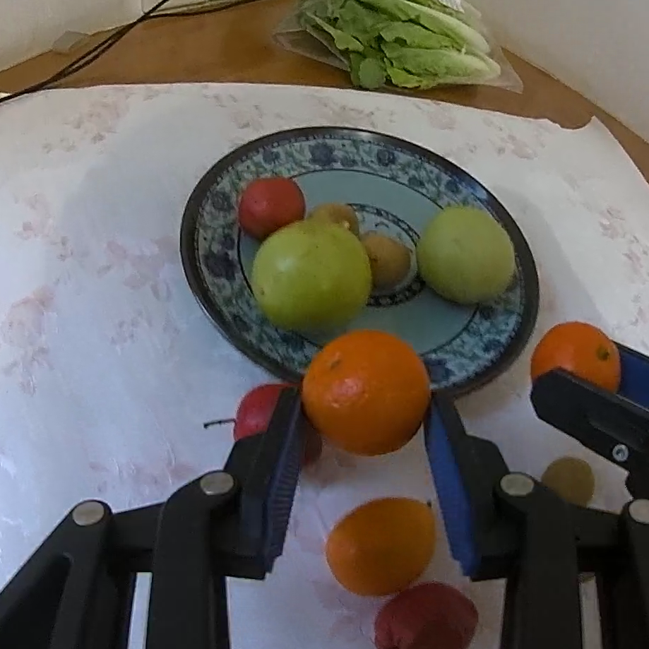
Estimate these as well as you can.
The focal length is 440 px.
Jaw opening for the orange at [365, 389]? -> 3.2 cm
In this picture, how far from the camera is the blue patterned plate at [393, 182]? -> 25.3 cm
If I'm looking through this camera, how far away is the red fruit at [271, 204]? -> 18.3 cm
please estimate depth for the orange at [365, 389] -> 10.4 cm
